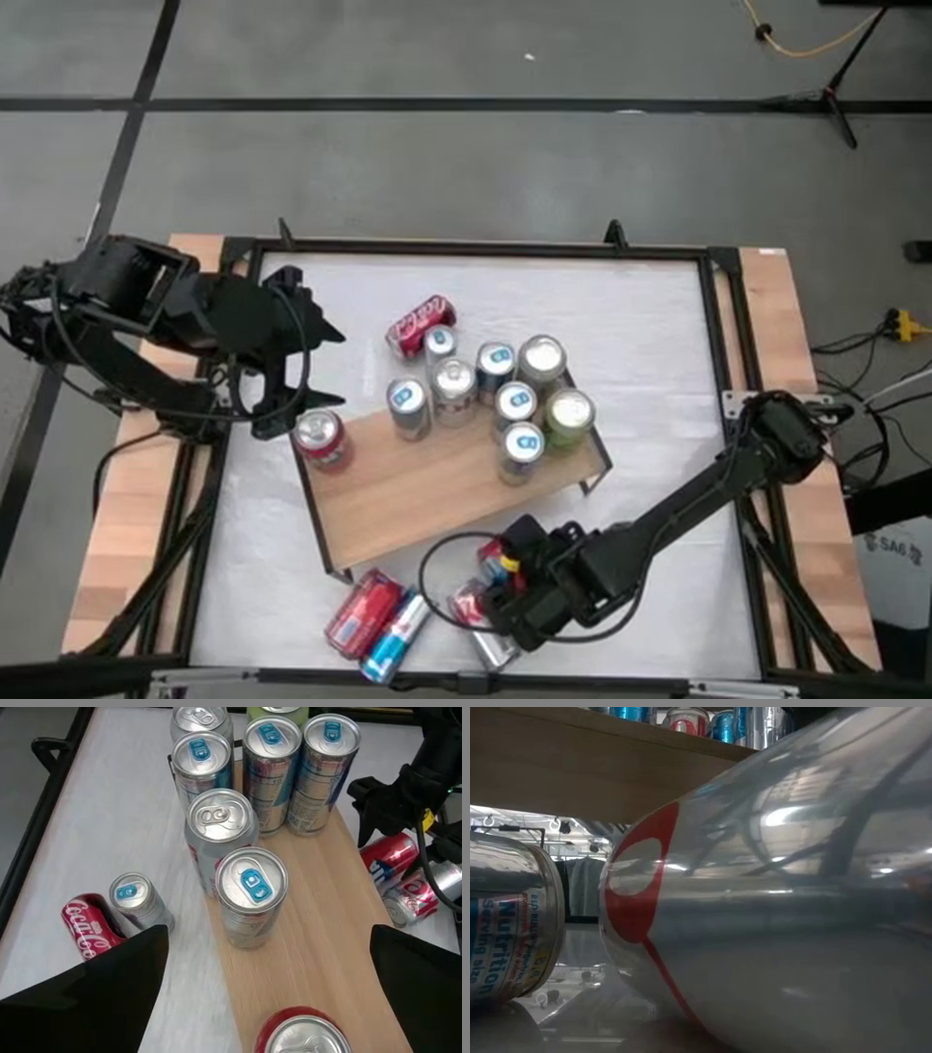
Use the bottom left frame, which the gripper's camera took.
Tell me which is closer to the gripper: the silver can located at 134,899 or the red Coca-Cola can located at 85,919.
It's the silver can that's closer.
